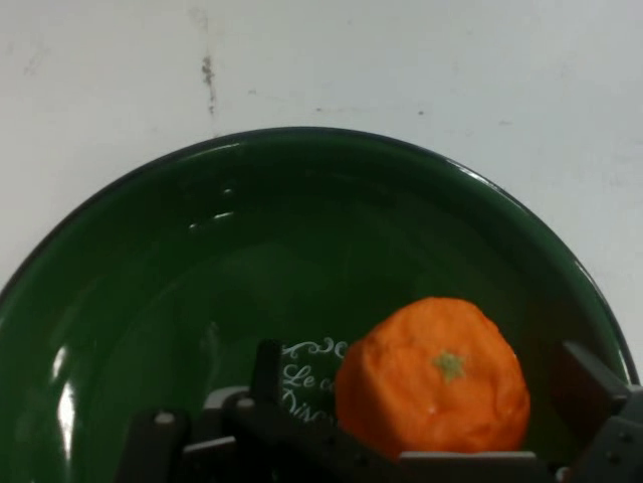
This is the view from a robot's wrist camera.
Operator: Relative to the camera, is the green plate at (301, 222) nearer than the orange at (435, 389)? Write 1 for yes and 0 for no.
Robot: 0
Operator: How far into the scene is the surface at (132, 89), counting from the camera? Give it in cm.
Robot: It's 29.6 centimetres away.
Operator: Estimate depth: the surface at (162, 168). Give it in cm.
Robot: The camera is 23.4 centimetres from the surface at (162, 168).
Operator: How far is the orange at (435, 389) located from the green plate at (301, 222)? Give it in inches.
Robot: Roughly 3.8 inches in a straight line.
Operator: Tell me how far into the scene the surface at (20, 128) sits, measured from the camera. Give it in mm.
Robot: Roughly 286 millimetres.
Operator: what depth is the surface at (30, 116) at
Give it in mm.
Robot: It's 289 millimetres away.
